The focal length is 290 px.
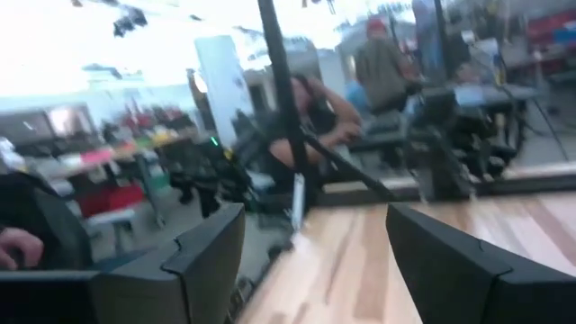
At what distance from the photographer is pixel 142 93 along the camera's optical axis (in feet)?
12.594

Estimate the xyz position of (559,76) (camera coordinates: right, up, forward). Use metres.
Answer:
(2.870, 0.928, 3.088)

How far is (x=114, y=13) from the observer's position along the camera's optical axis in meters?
3.483

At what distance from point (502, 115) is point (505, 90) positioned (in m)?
0.176

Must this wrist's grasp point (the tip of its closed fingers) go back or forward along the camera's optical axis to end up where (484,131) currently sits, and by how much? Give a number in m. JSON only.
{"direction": "forward", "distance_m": 0.438}

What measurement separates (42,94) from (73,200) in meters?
1.642

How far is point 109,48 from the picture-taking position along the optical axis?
3583 millimetres

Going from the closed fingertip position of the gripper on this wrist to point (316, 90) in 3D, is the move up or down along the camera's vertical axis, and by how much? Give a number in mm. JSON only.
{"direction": "up", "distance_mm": 436}

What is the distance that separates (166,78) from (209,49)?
76.0 cm

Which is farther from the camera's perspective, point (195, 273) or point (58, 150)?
point (58, 150)

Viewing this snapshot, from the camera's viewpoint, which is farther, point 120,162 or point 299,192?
point 120,162

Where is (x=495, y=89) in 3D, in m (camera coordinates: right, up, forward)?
(0.857, 0.307, 1.208)

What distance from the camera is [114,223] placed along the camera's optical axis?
1.525 m

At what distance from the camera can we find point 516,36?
10.212 ft

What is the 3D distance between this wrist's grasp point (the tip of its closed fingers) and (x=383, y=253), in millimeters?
520

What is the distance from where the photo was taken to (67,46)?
11.262ft

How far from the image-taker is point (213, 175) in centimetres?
81.2

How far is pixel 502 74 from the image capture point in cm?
135.2

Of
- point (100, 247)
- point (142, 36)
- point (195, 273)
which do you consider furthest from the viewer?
point (142, 36)

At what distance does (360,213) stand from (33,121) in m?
4.063

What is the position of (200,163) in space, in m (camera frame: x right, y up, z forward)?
(-0.249, 0.000, 0.818)

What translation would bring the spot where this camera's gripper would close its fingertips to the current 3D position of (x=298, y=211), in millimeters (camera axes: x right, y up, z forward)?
(14, -113, 685)

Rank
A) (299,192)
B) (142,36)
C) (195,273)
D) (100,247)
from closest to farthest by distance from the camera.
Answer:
1. (195,273)
2. (299,192)
3. (100,247)
4. (142,36)

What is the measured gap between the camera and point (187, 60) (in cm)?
393.8

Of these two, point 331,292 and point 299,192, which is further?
point 299,192

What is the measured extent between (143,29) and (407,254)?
14.206 ft

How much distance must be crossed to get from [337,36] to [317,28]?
0.271 meters
